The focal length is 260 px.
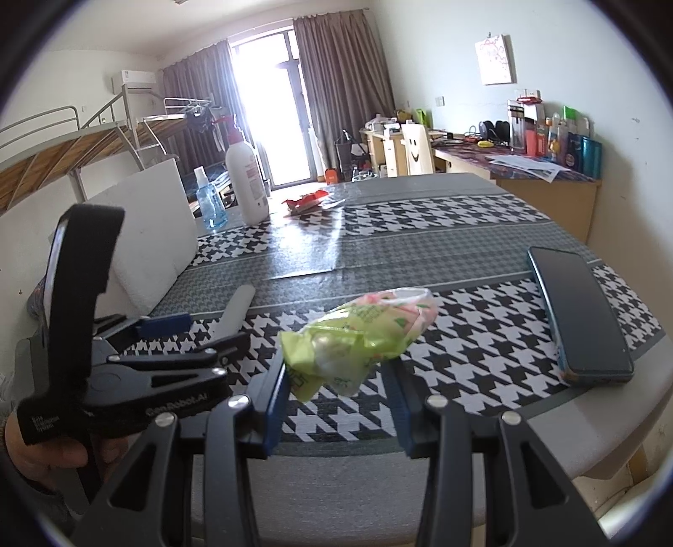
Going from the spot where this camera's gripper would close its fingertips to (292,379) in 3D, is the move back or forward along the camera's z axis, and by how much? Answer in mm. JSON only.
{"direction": "back", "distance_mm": 29}

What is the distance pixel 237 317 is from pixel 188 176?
13.130 feet

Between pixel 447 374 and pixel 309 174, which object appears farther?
pixel 309 174

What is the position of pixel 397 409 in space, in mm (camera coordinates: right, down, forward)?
(21, 43, 83)

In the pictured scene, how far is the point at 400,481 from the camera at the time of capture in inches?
3.85

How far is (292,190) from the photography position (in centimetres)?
349.1

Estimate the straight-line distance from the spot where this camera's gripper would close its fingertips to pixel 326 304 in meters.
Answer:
0.093

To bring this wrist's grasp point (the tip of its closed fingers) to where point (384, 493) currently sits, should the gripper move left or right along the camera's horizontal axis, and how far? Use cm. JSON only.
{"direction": "right", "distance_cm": 2.2}

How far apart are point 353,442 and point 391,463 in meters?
0.024

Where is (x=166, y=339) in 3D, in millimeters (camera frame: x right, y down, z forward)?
(-172, 53, 215)

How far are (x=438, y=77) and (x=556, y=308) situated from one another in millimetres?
2324

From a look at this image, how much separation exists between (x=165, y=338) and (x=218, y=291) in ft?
0.268

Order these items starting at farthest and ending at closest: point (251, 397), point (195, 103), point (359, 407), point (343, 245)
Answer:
point (195, 103)
point (343, 245)
point (359, 407)
point (251, 397)

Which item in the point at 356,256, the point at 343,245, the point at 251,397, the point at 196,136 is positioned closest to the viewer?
the point at 251,397

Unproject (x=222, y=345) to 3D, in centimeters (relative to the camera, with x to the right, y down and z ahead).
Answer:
(-7.5, 3.8, 15.3)

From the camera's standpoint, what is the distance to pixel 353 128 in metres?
3.191

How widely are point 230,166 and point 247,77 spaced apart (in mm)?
3952

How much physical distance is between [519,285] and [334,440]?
0.656 ft

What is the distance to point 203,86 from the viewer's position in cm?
259.2

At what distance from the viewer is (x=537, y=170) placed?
52.2 centimetres

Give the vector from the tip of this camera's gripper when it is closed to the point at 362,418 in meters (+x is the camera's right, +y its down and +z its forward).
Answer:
(0.013, 0.038, 0.004)

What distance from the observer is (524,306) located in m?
0.172

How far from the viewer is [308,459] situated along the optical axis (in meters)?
0.116

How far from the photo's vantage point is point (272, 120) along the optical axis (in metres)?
3.201

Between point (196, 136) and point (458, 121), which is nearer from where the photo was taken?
point (458, 121)

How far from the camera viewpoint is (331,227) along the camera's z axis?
351 millimetres
